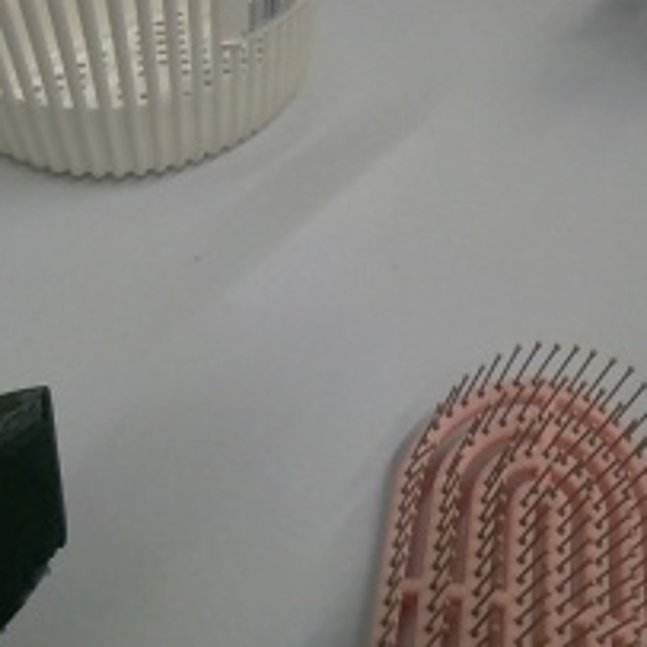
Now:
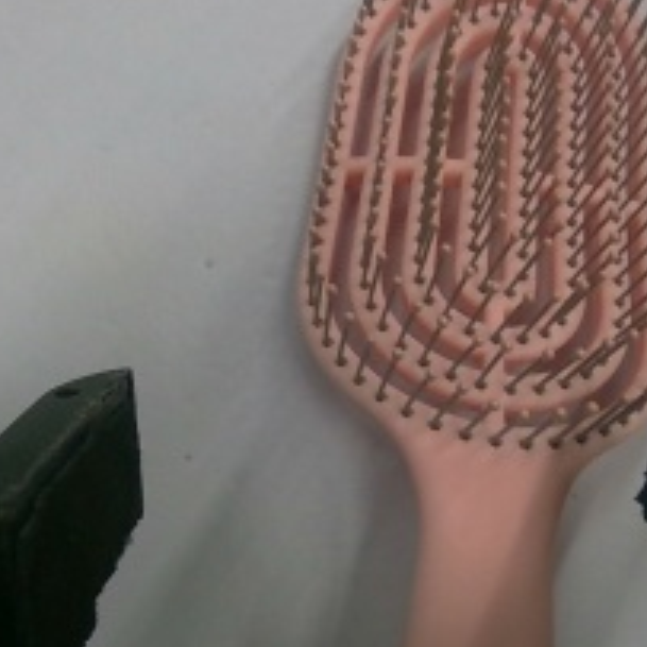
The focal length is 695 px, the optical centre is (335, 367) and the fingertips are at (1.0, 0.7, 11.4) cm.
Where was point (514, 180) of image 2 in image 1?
[551, 618]
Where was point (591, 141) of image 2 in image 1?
[614, 577]
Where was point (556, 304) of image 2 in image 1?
out of view
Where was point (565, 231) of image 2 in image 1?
out of view
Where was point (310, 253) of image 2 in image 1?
out of view
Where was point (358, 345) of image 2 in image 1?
out of view
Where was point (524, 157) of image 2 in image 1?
[558, 594]
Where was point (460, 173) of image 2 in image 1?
[503, 606]
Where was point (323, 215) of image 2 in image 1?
[385, 638]
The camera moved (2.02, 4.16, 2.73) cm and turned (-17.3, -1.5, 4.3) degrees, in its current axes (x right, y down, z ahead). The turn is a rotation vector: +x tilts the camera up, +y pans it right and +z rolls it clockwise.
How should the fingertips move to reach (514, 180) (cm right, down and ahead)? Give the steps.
Same point in image 1: (551, 618)
Lens distortion: small
Corrected for the turn = (551, 618) rotated by (17.3, 1.5, -4.3) degrees = (568, 383)
Disparity in y = 383 - 180 = 203 px
Pixels from centre = 383 - 367 = 16 px
Depth = (focal length × move down - pixels from centre × move ahead) / disparity = (695 × 4.16 - 16 × 2.73) / 203 = (2891.2 - 43.68) / 203 = 2847.52 / 203 = 14.0 cm
Right of the camera = (x - centre x) × depth / focal length = (514 - 335) × 14.0 / 695 = 3.6 cm
Down from the camera = (y - centre y) × depth / focal length = (180 - 367) × 14.0 / 695 = -3.8 cm
Offset = (right, down, depth) - fingertips = (3.6, -3.8, 14.0) - (1.0, 0.7, 11.4) = (2.6, -4.5, 2.6) cm
Is that point where the fingertips would close? no
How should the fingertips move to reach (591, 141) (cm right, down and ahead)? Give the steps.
Same point in image 1: (614, 577)
Lens distortion: small
Corrected for the turn = (614, 577) rotated by (17.3, 1.5, -4.3) degrees = (631, 341)
Disparity in y = 341 - 141 = 200 px
Pixels from centre = 341 - 367 = -26 px
Depth = (focal length × move down - pixels from centre × move ahead) / disparity = (695 × 4.16 - (-26) × 2.73) / 200 = (2891.2 - (-70.98)) / 200 = 2962.18 / 200 = 14.8 cm
Right of the camera = (x - centre x) × depth / focal length = (591 - 335) × 14.8 / 695 = 5.5 cm
Down from the camera = (y - centre y) × depth / focal length = (141 - 367) × 14.8 / 695 = -4.8 cm
Offset = (right, down, depth) - fingertips = (5.5, -4.8, 14.8) - (1.0, 0.7, 11.4) = (4.5, -5.5, 3.4) cm
Is that point where the fingertips would close? no
